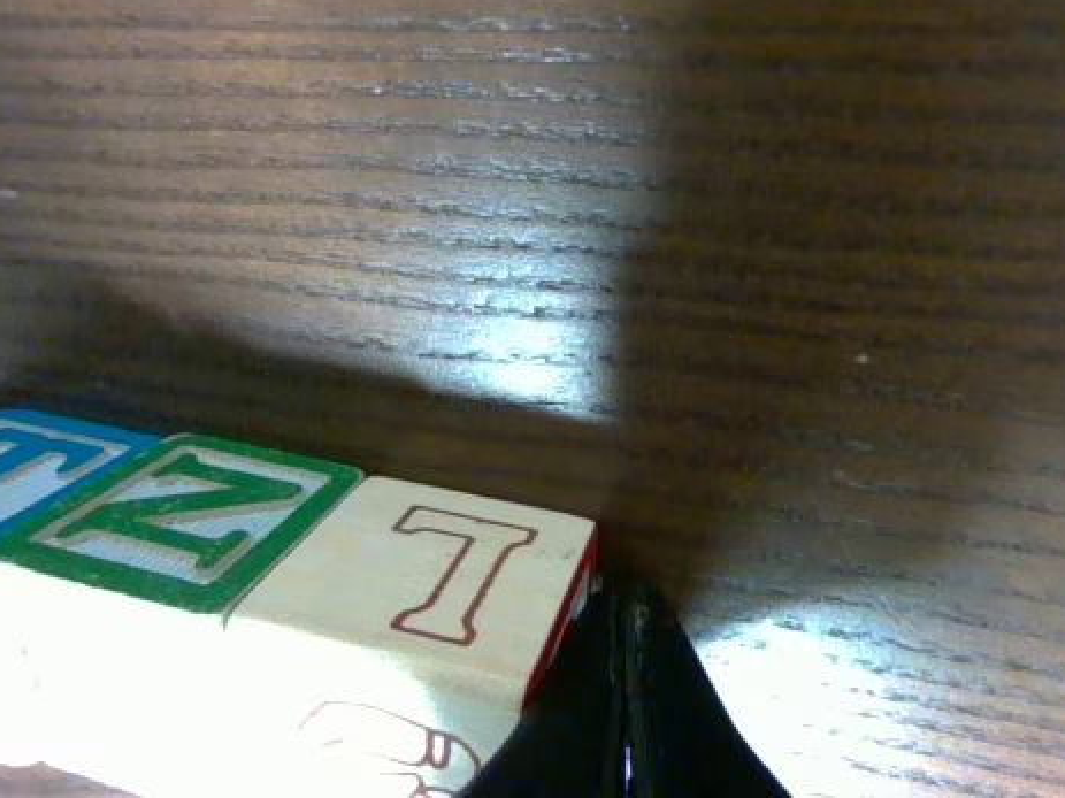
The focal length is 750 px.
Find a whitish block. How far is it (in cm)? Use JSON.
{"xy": [396, 633], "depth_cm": 7.2}
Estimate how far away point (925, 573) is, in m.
0.083
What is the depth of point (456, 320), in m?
0.085
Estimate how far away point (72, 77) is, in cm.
8.5
